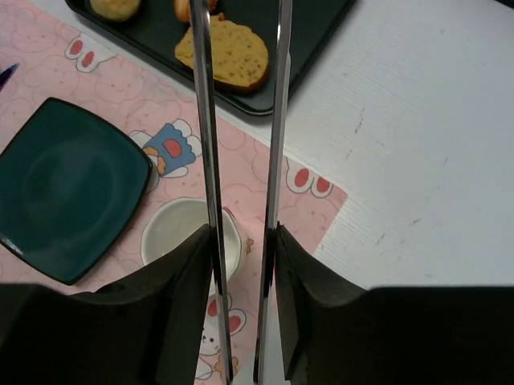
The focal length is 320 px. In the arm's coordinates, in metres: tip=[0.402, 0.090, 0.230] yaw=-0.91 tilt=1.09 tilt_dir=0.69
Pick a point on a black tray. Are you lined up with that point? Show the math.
Black tray: at (154, 31)
Spot straight below the gripper: (264, 248)
Error right in the image ~ -0.144 m
Error up in the image ~ 0.281 m
Image right, in the arm's axes = (cos(yaw), sin(yaw)) = (cos(-0.91), sin(-0.91)) = (0.614, -0.790)
Image up, in the arm's axes = (-sin(yaw), cos(yaw)) = (0.790, 0.614)
Move = error right * image right + error up * image up = -0.144 * (0.614, -0.790) + 0.281 * (0.790, 0.614) = (0.134, 0.286) m
Target = tip + move = (0.402, 0.090) + (0.134, 0.286) = (0.536, 0.376) m
Length of the move = sqrt(0.134**2 + 0.286**2) = 0.316 m
Lined up (within 0.02 m)? 0.316 >= 0.02, so no
